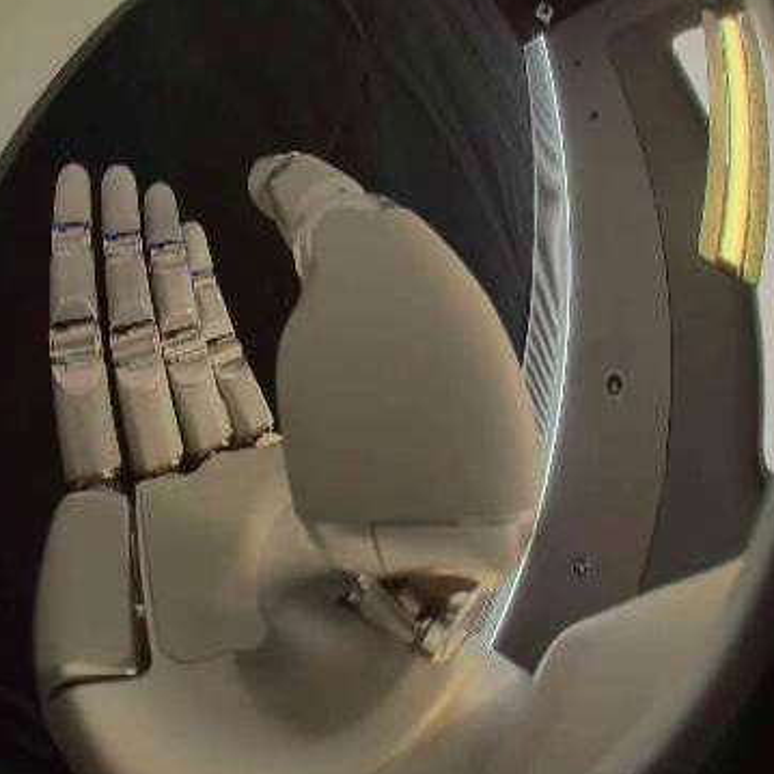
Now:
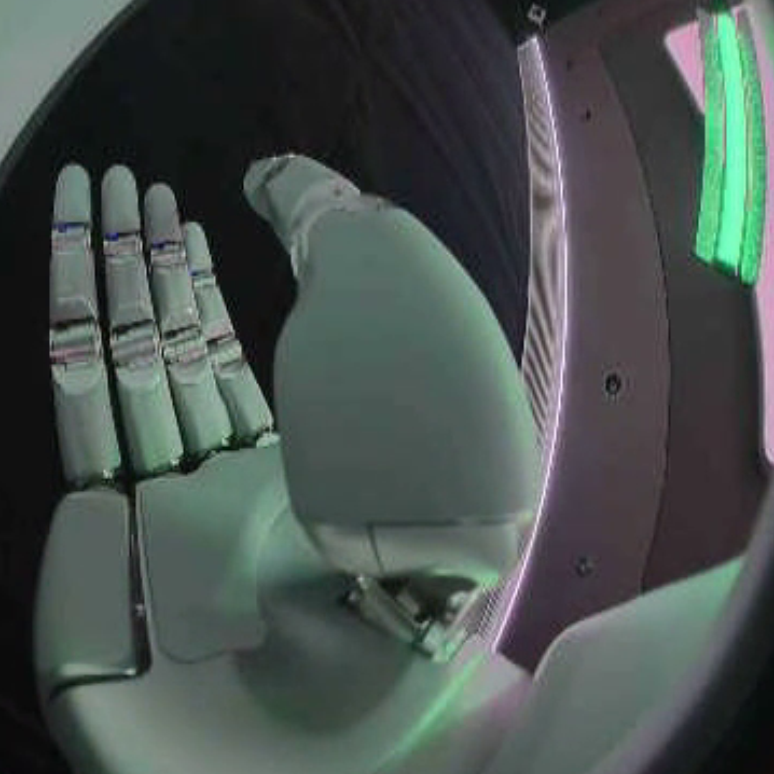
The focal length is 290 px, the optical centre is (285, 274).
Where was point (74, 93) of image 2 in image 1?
[83, 75]
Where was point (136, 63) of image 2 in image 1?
[145, 47]
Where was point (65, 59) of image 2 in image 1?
[75, 40]
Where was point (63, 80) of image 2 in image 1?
[72, 62]
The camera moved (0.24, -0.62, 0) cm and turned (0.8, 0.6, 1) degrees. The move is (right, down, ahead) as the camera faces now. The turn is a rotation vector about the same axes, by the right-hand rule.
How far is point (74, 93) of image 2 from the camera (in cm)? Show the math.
Match in image 1: (83, 75)
Lens distortion: too large to triangulate
Estimated depth ~ 16.6 cm
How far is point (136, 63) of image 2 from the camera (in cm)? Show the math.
Match in image 1: (145, 47)
Lens distortion: too large to triangulate
Estimated depth ~ 19.3 cm
